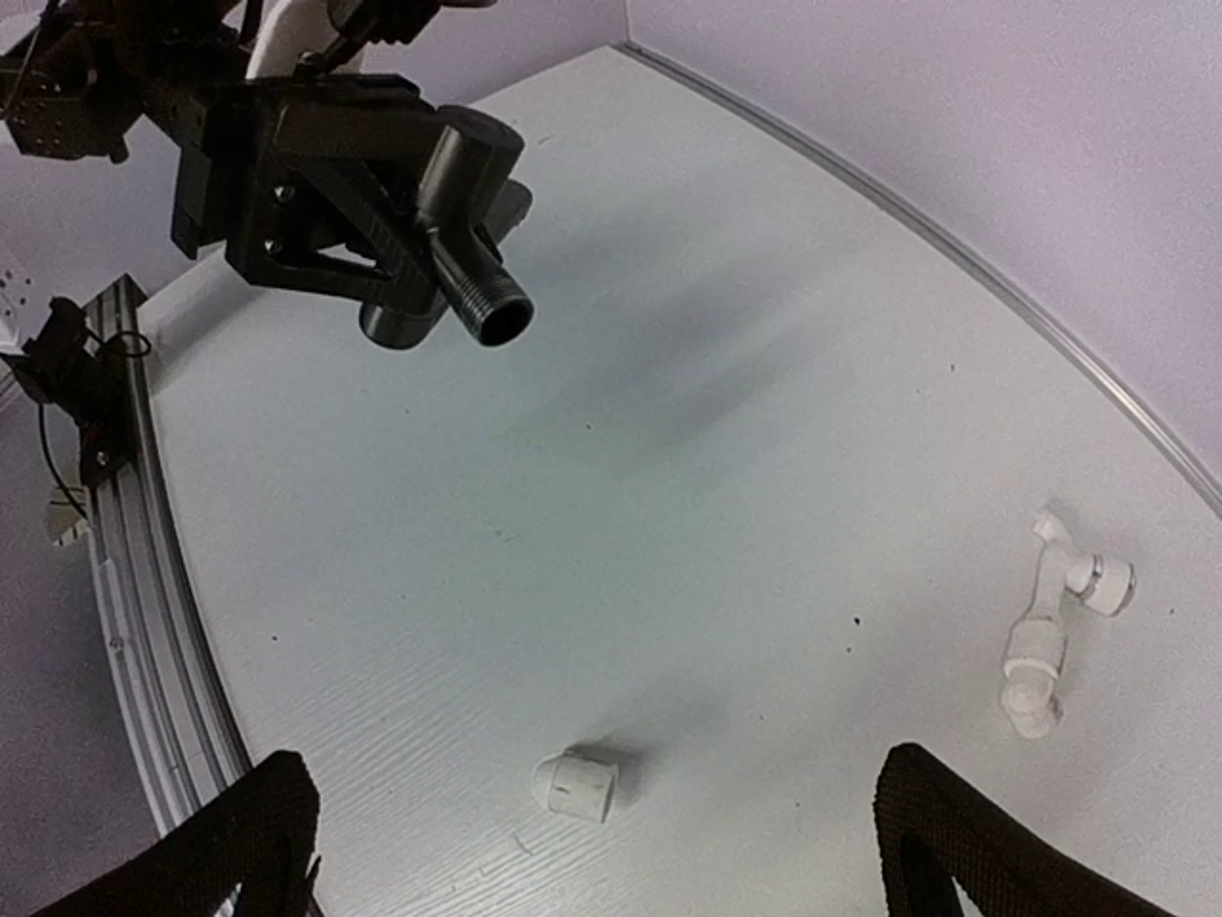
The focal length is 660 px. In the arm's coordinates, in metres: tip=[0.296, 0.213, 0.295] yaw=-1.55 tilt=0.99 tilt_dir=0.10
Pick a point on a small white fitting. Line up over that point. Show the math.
Small white fitting: pixel (569, 784)
Spot straight below the gripper: (658, 800)
Error right in the picture ≈ -0.044 m
Error up in the picture ≈ 0.008 m
Picture right, in the arm's axes = (cos(yaw), sin(yaw)) = (cos(-1.55), sin(-1.55)) = (0.021, -1.000)
Picture up, in the arm's axes = (-sin(yaw), cos(yaw)) = (1.000, 0.021)
Move = error right × picture right + error up × picture up = -0.044 × (0.021, -1.000) + 0.008 × (1.000, 0.021) = (0.007, 0.044) m
New position = tip + move = (0.296, 0.213) + (0.007, 0.044) = (0.303, 0.257) m
Length of the move = √(0.007² + 0.044²) = 0.045 m
Lined up already (within 0.02 m)? 0.045 ≥ 0.02, so no
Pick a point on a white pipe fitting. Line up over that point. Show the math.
White pipe fitting: pixel (1096, 581)
Spot straight below the gripper: (658, 800)
Error right in the picture ≈ 0.297 m
Error up in the picture ≈ 0.098 m
Picture right, in the arm's axes = (cos(yaw), sin(yaw)) = (cos(-1.55), sin(-1.55)) = (0.021, -1.000)
Picture up, in the arm's axes = (-sin(yaw), cos(yaw)) = (1.000, 0.021)
Move = error right × picture right + error up × picture up = 0.297 × (0.021, -1.000) + 0.098 × (1.000, 0.021) = (0.104, -0.295) m
New position = tip + move = (0.296, 0.213) + (0.104, -0.295) = (0.400, -0.082) m
Length of the move = √(0.104² + (-0.295)²) = 0.313 m
Lined up already (within 0.02 m)? 0.313 ≥ 0.02, so no
